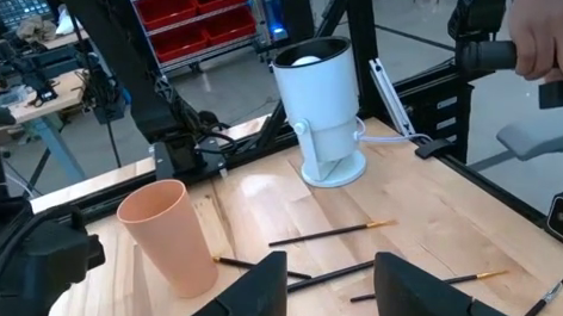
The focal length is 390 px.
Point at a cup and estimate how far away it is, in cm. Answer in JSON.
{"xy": [179, 241], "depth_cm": 41.9}
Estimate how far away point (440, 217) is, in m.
0.485
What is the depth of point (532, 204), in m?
0.468
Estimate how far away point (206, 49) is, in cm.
434.3
